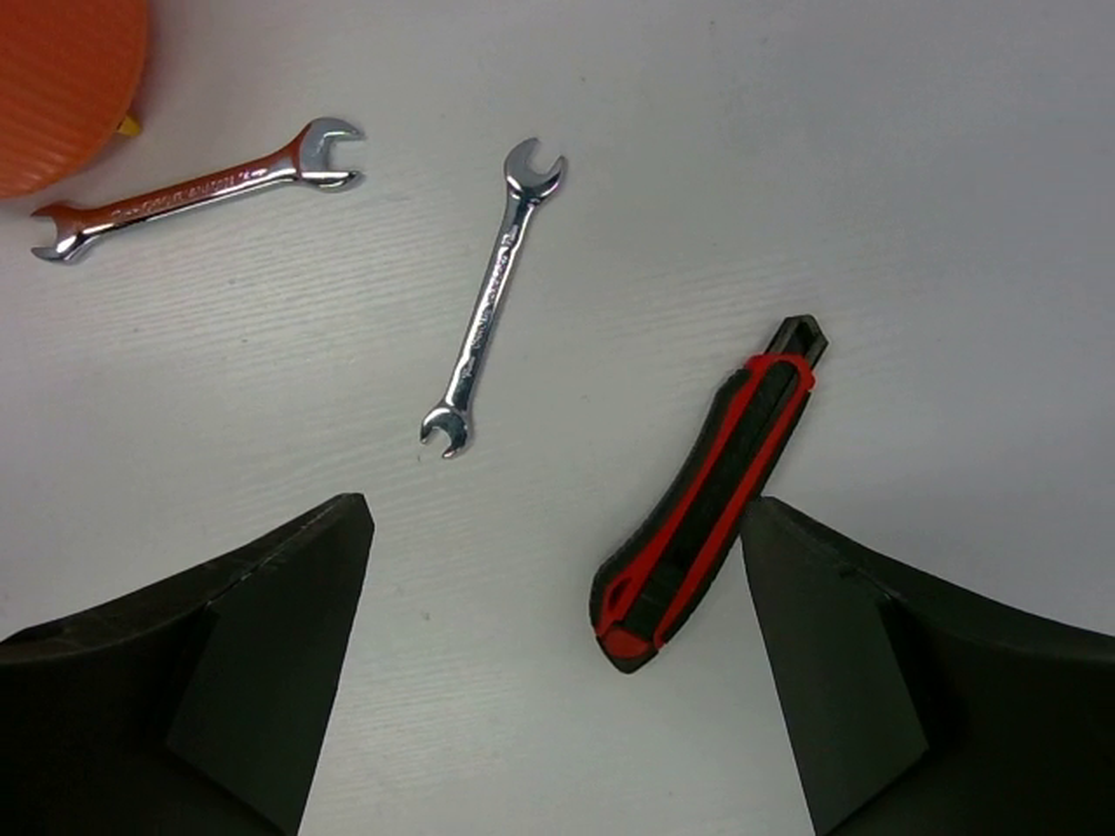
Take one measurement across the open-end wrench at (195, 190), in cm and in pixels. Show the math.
Actual size: about 12.2 cm
Edge pixels: (56, 228), (328, 154)
Size in pixels = sqrt((328 - 56)^2 + (228 - 154)^2) = 282 px
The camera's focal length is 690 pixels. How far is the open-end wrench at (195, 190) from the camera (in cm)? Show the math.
Depth = focal length * actual size / size in pixels = 690 * 12.2 / 282 = 29.9 cm
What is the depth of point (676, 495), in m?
0.27
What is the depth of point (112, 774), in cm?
6.6
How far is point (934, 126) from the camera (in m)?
0.27
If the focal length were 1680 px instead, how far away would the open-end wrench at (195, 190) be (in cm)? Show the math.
Depth = focal length * actual size / size in pixels = 1680 * 12.2 / 282 = 72.7 cm
